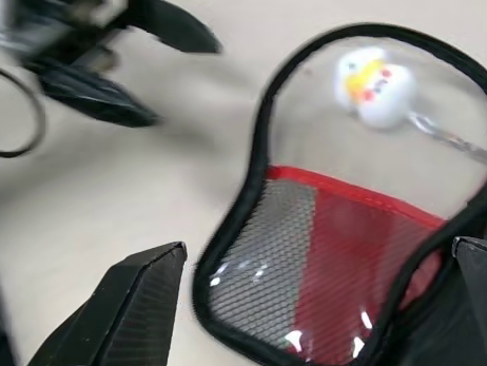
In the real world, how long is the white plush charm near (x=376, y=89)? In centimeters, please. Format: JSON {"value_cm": 6.9}
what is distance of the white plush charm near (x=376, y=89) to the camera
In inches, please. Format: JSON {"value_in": 12.2}
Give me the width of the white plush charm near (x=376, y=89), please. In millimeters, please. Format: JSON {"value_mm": 45}
